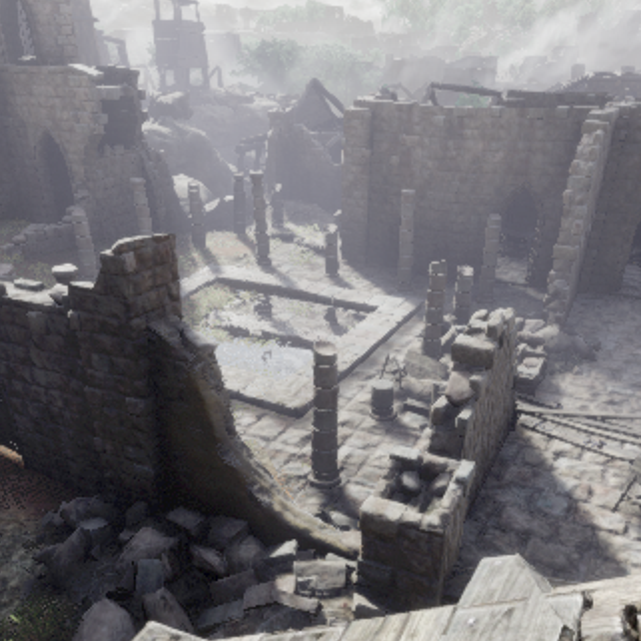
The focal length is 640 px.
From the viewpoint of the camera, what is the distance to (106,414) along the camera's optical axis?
1175 cm

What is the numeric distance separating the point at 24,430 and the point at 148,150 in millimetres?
20246

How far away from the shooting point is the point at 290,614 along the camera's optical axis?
939cm

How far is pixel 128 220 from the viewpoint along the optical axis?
101 ft

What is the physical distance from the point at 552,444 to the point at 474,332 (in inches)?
217

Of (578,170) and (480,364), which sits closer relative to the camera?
(480,364)

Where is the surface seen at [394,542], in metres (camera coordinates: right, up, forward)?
(1.14, -3.42, 9.40)

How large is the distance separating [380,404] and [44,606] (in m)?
9.26

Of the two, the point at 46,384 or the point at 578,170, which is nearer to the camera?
the point at 46,384

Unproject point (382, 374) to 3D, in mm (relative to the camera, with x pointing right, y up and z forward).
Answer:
(1816, -1633, 18506)

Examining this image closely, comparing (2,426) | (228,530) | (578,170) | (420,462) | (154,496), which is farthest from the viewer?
(578,170)

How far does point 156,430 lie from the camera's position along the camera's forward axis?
11.6 m

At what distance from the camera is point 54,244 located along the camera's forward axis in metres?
27.2

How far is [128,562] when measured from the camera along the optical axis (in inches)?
419

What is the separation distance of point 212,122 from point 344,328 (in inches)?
1726

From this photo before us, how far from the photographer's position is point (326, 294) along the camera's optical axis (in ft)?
83.5

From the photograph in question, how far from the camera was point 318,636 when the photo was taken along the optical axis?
2.27m

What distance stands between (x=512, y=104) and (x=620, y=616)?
35.9 metres

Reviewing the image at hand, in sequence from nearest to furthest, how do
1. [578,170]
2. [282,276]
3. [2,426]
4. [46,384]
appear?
[46,384], [2,426], [578,170], [282,276]

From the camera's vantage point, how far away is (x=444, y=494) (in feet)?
31.9

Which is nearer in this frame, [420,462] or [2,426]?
[420,462]

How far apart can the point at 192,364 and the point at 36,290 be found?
12.9 ft

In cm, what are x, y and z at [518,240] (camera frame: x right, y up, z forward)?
(991, 383, 3237)
